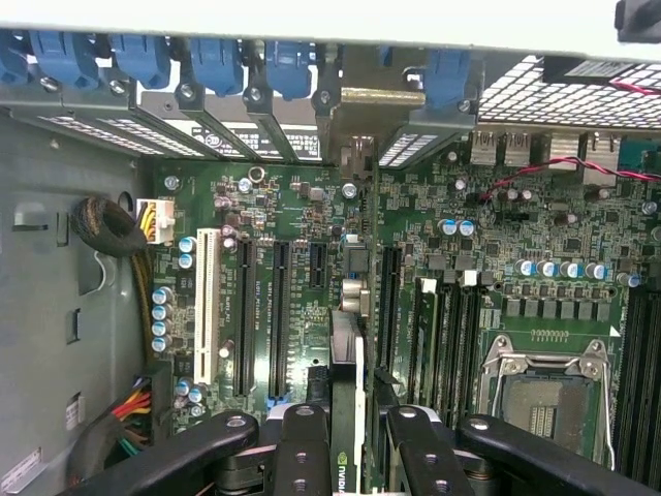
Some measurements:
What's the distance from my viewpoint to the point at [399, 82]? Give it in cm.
The camera is 11 cm from the point at [399, 82].
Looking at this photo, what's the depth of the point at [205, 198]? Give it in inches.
Its depth is about 9 in.
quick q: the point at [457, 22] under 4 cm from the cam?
no
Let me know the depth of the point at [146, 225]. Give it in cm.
20 cm from the camera.
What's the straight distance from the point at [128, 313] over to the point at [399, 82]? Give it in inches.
Straight line: 7 in.
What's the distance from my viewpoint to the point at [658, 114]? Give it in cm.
I'd estimate 16 cm.
